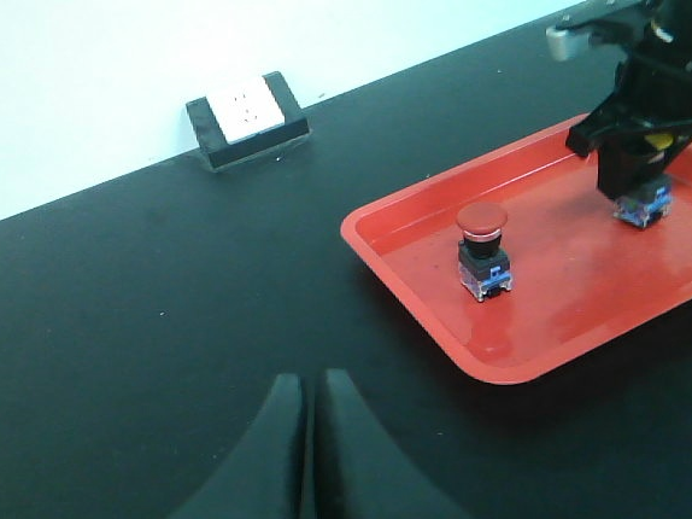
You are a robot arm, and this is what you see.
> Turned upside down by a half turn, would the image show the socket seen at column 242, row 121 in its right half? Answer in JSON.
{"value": "yes"}
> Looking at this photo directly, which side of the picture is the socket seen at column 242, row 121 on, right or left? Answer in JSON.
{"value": "left"}
